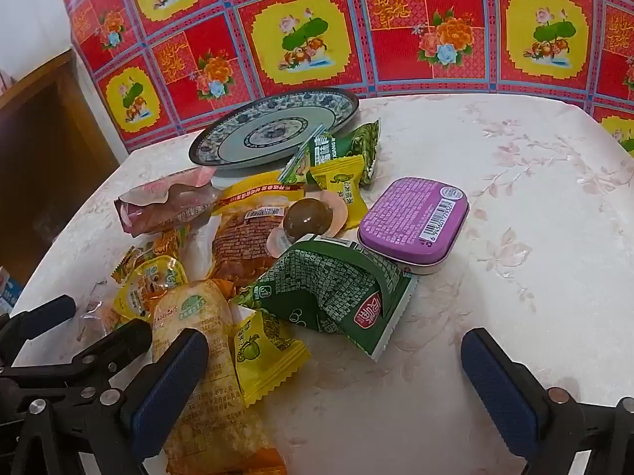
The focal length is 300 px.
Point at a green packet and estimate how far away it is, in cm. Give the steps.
Location: (333, 286)
Opposite edges: (275, 263), (400, 315)
Size in pixels = √((400 - 275)² + (315 - 263)²) = 135 px
Actual size ≈ 5.2 cm
Depth = focal length · actual size / size in pixels = 300 · 5.2 / 135 = 11.6 cm
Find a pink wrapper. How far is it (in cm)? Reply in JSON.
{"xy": [171, 201], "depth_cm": 16.7}
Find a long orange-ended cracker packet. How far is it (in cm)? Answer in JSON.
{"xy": [218, 444], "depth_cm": 8.5}
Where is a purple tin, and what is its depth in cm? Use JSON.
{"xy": [413, 226], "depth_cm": 14.2}
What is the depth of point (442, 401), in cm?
9.9
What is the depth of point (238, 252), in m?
0.166
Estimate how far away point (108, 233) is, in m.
0.238
